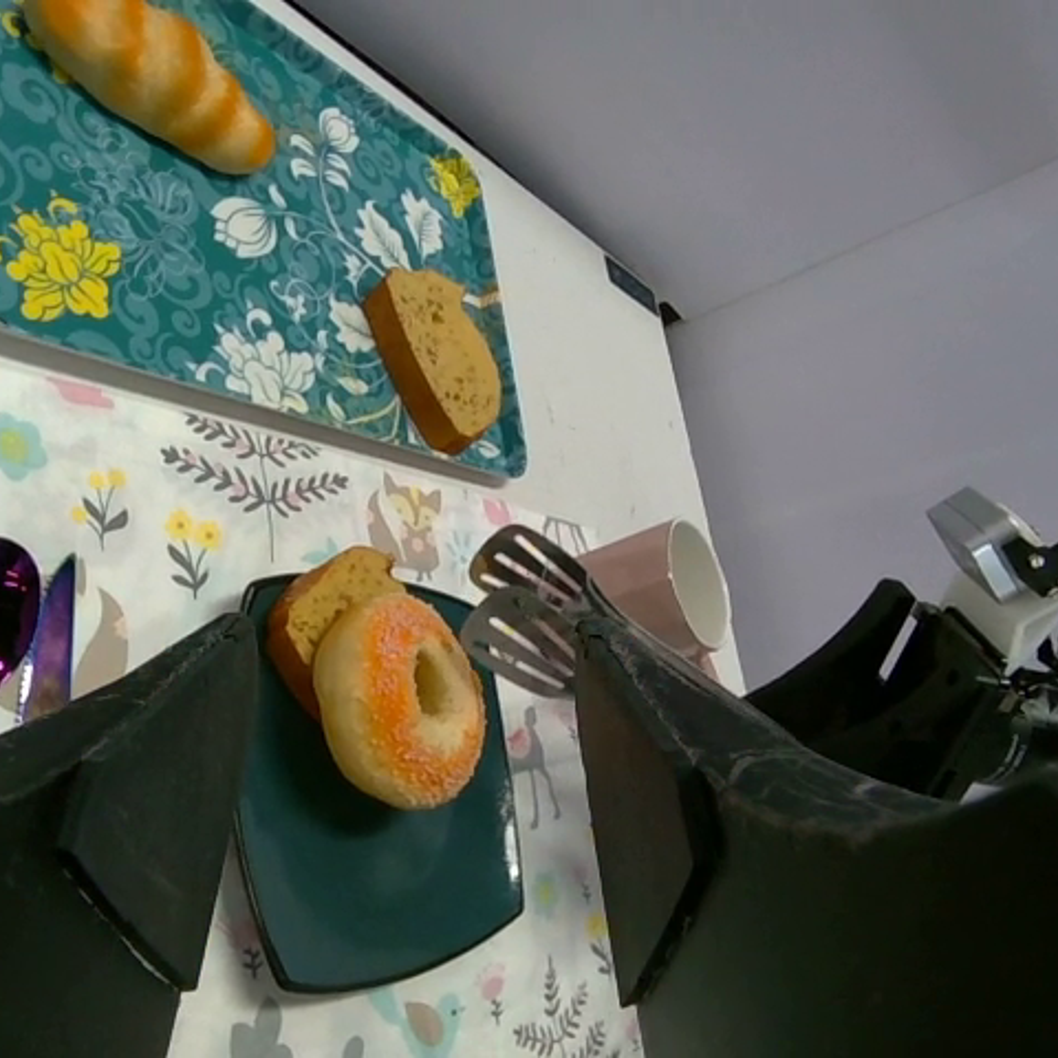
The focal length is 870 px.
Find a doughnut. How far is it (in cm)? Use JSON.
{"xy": [395, 677], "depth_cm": 36.0}
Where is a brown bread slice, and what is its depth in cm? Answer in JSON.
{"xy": [433, 351], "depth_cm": 52.7}
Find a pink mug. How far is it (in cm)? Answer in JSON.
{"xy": [660, 574], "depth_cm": 50.5}
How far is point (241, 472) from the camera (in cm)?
42.0
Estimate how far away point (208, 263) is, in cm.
43.8
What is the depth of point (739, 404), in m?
0.943
